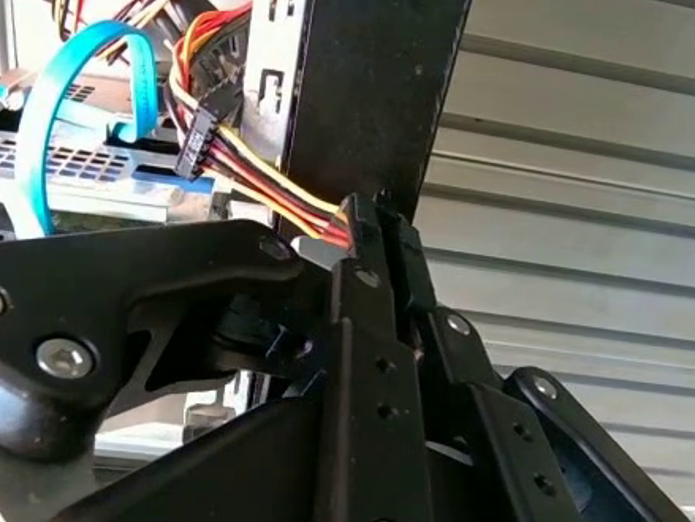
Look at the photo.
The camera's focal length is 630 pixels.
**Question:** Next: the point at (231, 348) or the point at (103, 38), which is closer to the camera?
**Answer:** the point at (231, 348)

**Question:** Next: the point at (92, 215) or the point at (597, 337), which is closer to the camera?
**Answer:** the point at (92, 215)

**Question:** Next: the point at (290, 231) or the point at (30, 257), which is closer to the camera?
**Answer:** the point at (30, 257)

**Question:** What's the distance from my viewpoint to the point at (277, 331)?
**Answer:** 117 millimeters

